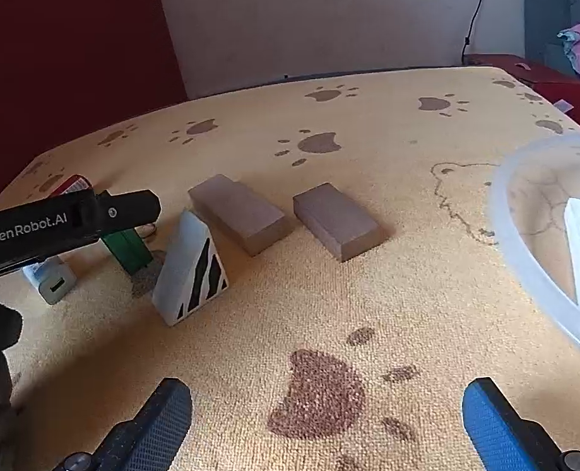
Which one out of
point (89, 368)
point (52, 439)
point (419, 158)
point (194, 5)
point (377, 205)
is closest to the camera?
point (52, 439)

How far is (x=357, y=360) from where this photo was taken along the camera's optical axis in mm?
163

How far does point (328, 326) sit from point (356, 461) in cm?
6.9

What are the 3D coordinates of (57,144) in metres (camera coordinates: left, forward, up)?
(0.503, 0.717, 0.205)

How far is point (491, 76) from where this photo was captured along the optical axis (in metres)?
0.450

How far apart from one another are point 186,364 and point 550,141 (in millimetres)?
267

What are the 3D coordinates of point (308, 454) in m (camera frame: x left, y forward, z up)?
(-0.006, 0.133, -0.084)

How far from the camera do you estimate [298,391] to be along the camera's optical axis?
6.15 inches

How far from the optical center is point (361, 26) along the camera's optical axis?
1.473 meters

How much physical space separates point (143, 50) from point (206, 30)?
1.190ft

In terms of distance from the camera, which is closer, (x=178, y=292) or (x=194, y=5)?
(x=178, y=292)

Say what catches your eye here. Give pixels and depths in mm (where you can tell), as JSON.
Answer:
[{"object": "clear bowl", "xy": [517, 235]}, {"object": "striped wedge", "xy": [195, 270], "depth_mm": 198}]

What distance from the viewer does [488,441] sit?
0.081 metres

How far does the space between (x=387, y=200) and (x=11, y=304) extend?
11.91 inches

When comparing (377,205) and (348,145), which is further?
(348,145)

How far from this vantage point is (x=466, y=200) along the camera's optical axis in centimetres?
24.0

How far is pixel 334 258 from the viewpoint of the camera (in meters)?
0.219

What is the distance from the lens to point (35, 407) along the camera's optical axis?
172 millimetres
